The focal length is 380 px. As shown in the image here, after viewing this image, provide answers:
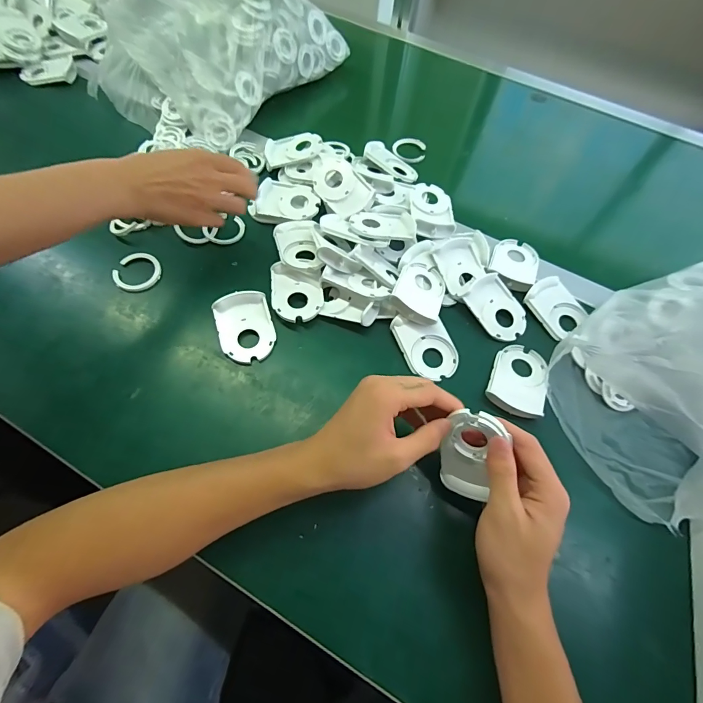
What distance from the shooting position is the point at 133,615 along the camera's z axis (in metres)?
0.43

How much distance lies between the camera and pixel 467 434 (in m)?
0.32

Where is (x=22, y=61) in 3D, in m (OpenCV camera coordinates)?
(-0.543, -0.480, 0.602)

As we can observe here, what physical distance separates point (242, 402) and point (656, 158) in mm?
2237

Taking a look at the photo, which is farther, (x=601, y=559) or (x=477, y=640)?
(x=601, y=559)

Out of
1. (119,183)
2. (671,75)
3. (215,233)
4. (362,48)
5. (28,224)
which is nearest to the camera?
(28,224)

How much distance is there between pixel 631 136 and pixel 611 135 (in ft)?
0.28

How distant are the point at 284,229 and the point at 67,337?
0.27 meters

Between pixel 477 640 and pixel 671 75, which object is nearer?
pixel 477 640

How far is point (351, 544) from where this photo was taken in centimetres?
33.8

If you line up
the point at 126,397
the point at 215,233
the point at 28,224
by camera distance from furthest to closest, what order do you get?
the point at 215,233
the point at 126,397
the point at 28,224

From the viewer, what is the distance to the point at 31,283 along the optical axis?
1.435ft

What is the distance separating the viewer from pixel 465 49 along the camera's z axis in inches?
67.16

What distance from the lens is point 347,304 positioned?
0.43 metres

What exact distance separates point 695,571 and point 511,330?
0.868 ft

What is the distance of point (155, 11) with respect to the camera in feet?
1.71

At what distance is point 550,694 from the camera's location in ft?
0.83

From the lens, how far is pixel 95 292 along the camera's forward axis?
0.43m

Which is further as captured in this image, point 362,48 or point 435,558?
point 362,48

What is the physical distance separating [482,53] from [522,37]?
16.6 centimetres

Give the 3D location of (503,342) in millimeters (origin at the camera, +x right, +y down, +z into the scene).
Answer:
(173, -11, 438)

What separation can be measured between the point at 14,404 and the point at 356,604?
419mm

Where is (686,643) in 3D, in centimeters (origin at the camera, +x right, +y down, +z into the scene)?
(27.4, 23.8, 32.6)
